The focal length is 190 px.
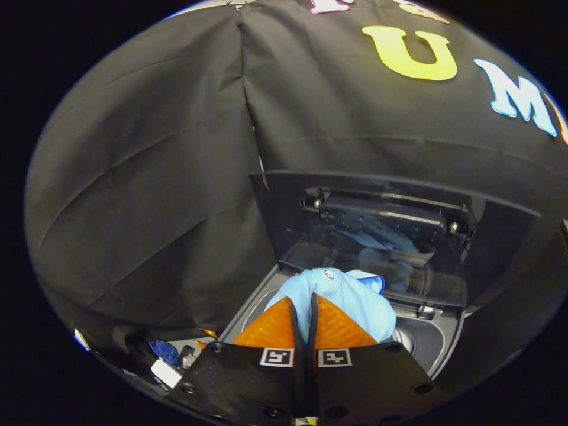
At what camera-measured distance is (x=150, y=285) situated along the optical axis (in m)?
0.590

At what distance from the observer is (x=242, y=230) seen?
75.2 cm

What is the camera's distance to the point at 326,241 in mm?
259

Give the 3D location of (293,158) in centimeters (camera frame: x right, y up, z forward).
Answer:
(3.0, 23.4, 69.7)

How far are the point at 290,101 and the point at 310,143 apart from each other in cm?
19.6

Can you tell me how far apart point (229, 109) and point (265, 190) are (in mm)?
527

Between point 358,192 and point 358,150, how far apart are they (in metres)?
0.519

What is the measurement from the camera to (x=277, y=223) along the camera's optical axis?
28.9 centimetres

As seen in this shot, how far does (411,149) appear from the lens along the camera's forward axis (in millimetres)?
530

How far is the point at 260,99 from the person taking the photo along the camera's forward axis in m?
0.582

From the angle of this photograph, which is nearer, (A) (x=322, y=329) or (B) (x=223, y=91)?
(A) (x=322, y=329)

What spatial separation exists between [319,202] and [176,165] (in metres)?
0.550

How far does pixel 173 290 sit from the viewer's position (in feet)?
2.253

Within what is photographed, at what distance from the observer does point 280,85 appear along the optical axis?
1.773 ft

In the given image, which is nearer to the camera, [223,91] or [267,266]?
[223,91]

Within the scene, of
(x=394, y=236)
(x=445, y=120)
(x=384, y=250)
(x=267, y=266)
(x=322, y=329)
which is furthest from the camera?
(x=267, y=266)

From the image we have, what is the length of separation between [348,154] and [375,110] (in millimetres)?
212

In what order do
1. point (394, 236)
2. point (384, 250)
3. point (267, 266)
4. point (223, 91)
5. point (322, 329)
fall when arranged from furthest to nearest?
1. point (267, 266)
2. point (223, 91)
3. point (384, 250)
4. point (394, 236)
5. point (322, 329)

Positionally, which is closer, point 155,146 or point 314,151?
point 155,146

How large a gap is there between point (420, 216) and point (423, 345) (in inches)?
10.56

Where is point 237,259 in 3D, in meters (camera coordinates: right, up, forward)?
(-0.202, -0.223, 0.790)

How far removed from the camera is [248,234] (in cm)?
76.7

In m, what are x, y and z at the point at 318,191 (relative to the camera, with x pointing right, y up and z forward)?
(0.038, 0.028, 0.217)
